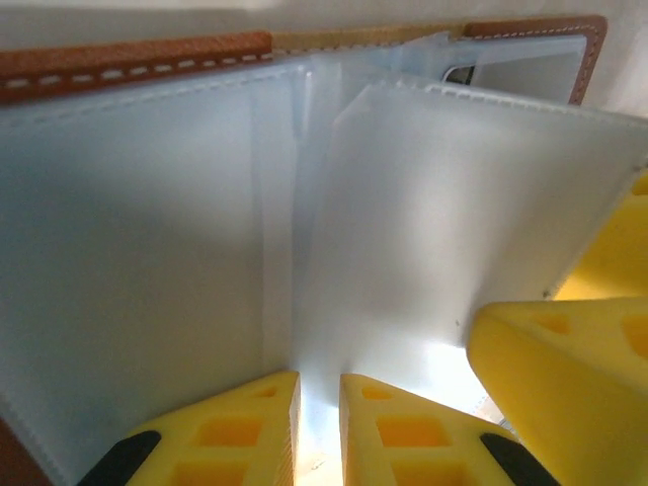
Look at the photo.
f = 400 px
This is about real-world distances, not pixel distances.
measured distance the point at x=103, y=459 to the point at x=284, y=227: 4 cm
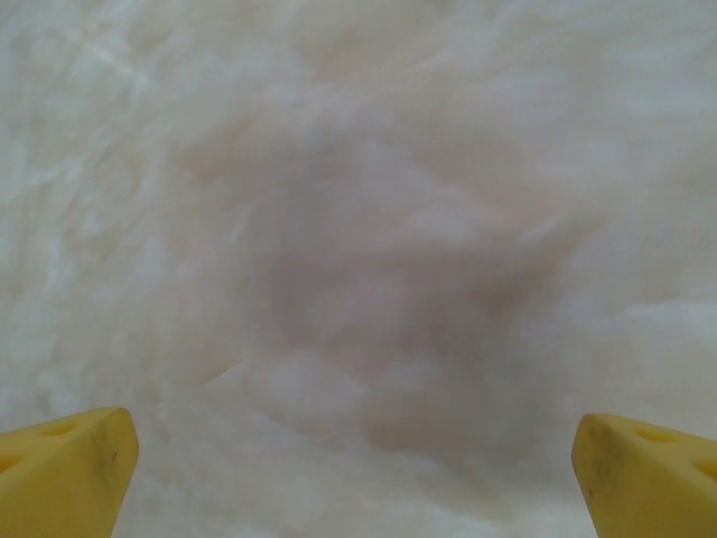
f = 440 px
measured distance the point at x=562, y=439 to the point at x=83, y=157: 26 cm
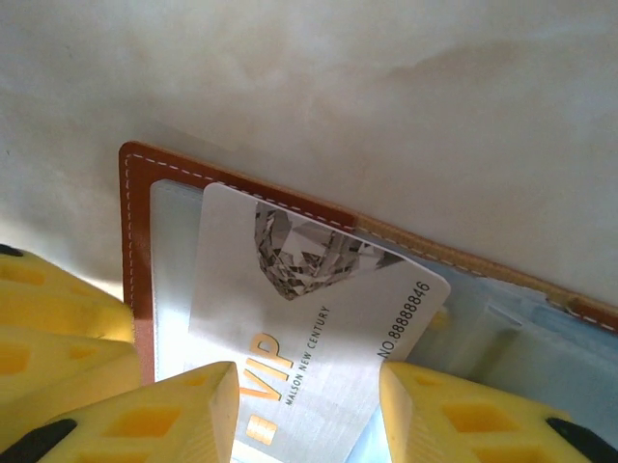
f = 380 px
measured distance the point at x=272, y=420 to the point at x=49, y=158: 10 cm
